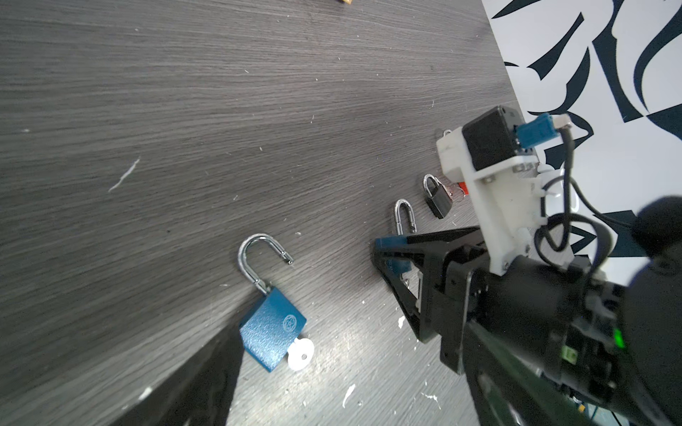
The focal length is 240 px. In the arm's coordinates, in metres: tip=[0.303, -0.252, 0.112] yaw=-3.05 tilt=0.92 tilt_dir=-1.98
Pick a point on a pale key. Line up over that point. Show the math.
Pale key: pixel (300, 354)
Where the gripper would land: (280, 317)
Offset right in the picture: about 0.019 m
Offset up in the picture: about -0.025 m
Picture right, in the arm's axes = (cos(yaw), sin(yaw)) = (cos(-3.05), sin(-3.05)) = (-0.996, -0.091)
Picture up, in the arm's axes = (-sin(yaw), cos(yaw)) = (0.091, -0.996)
Move = offset right * picture right + offset up * picture up = 0.019 * (-0.996, -0.091) + (-0.025) * (0.091, -0.996) = (-0.021, 0.023) m
Goal = tip + move = (0.303, -0.252) + (-0.021, 0.023) = (0.282, -0.229) m
Distance to move = sqrt((-0.021)^2 + 0.023^2) = 0.031 m
Lined up already (within 0.02 m)? 0.031 >= 0.02, so no
